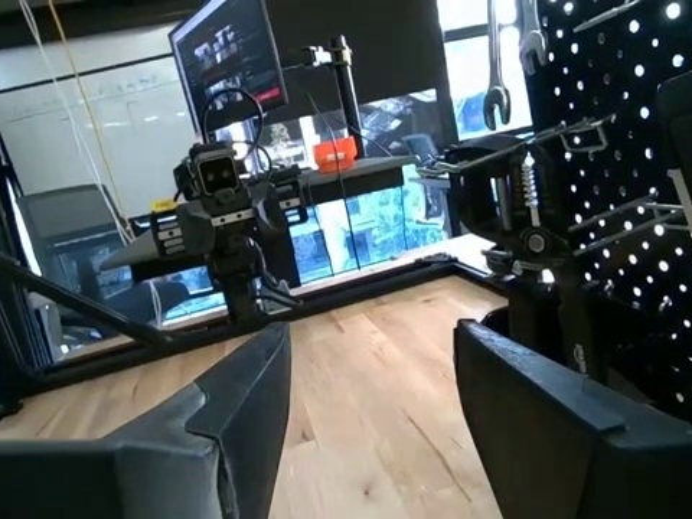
How far away from the viewer does the surface at 681,392 sit?
The camera depth at the surface at 681,392 is 32.4 cm.
depth of the surface at 420,137 relative to the surface at 467,348, how much more
The offset in depth of the surface at 420,137 relative to the surface at 467,348 is 342.7 cm.
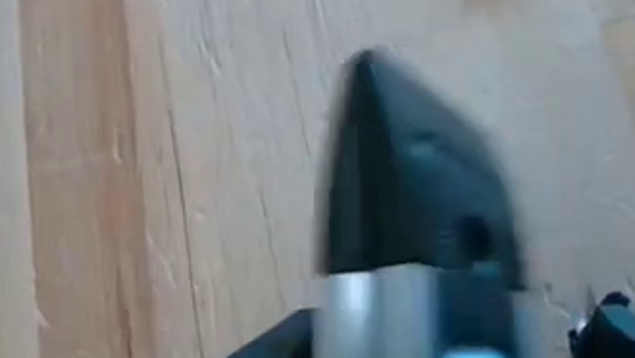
How far away from the viewer does the surface at 283,102 sit?
The camera depth at the surface at 283,102 is 13.3 cm.
